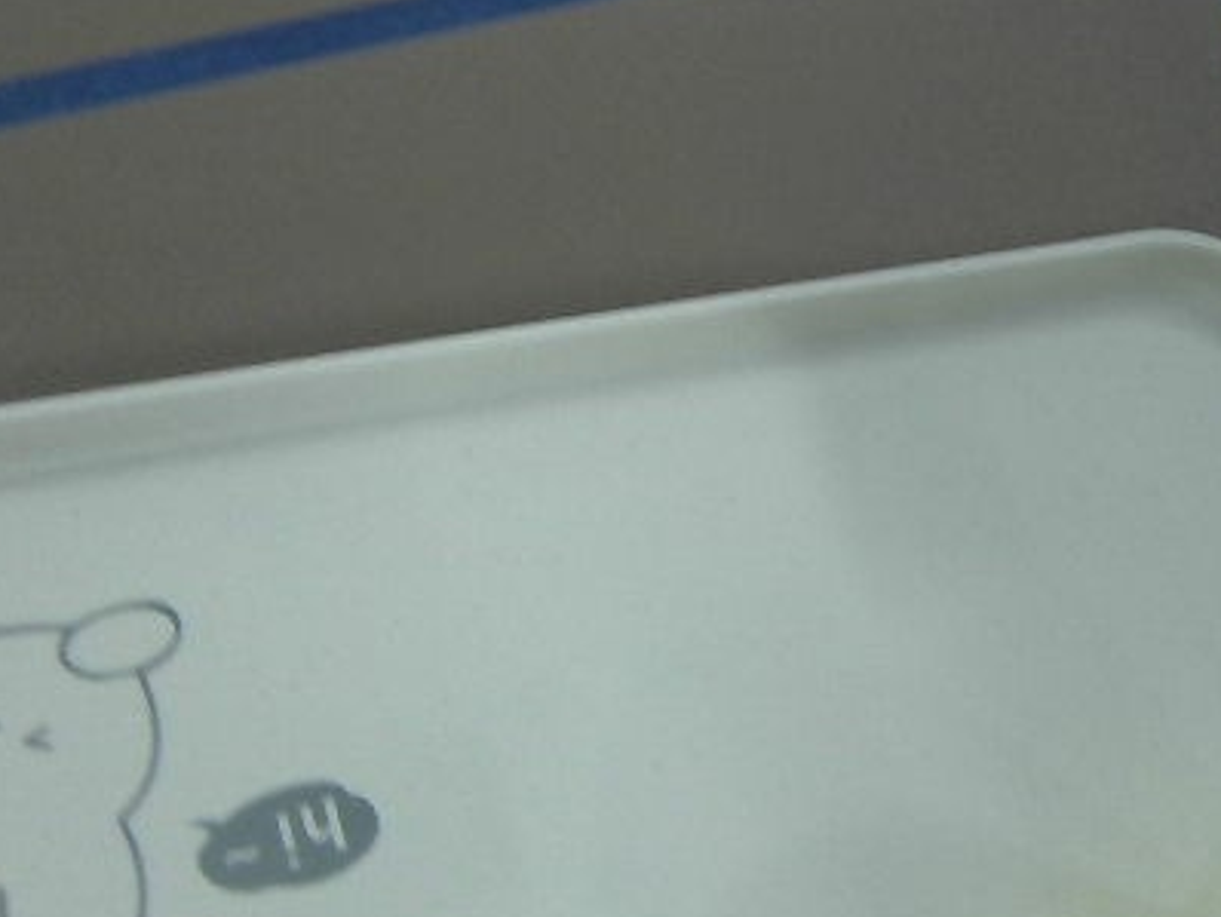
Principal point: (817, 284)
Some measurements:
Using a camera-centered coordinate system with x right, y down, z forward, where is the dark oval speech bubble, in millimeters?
(-86, 92, 238)

